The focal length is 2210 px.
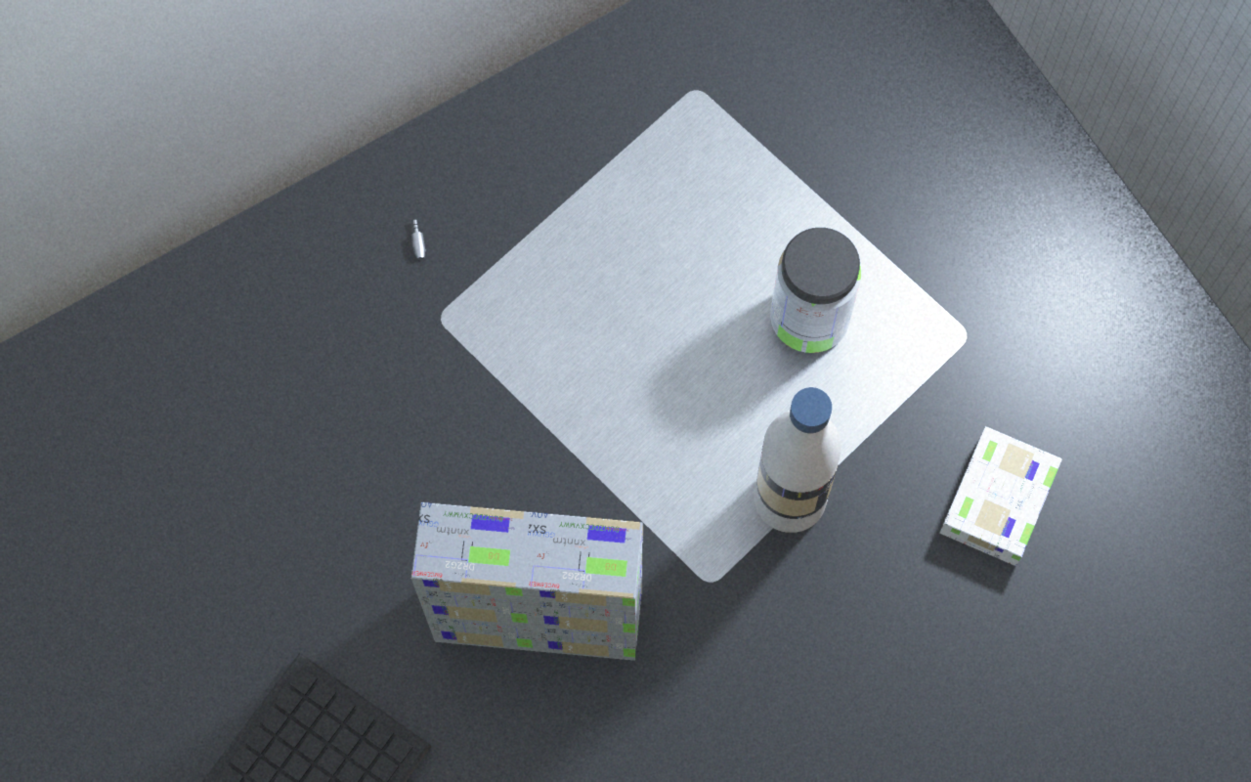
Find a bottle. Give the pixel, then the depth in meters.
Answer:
(798, 463), 1.667 meters

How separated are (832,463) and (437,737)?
38.6cm

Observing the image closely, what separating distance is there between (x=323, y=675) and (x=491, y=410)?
0.263 metres

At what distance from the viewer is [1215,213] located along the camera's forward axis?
208.5 centimetres

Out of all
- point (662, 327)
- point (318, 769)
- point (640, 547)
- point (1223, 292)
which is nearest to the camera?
point (640, 547)

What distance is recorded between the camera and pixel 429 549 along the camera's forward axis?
5.247 feet

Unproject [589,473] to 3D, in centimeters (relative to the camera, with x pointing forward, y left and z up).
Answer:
(183.3, 3.0, -6.8)

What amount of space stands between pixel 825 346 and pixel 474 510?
38.9 centimetres

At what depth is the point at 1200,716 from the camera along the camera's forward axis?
1764mm

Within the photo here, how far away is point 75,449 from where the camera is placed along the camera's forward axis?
6.043ft

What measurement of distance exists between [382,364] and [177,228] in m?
0.639

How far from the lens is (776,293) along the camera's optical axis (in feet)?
5.926

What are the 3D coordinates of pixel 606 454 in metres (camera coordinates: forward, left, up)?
(1.839, 0.016, -0.052)

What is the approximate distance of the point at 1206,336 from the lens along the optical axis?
1.872 m

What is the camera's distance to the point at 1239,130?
1.960 m

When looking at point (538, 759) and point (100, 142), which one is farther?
point (100, 142)

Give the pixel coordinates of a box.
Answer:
(1001, 496)

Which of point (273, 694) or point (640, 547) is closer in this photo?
point (640, 547)

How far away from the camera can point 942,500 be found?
5.986 feet
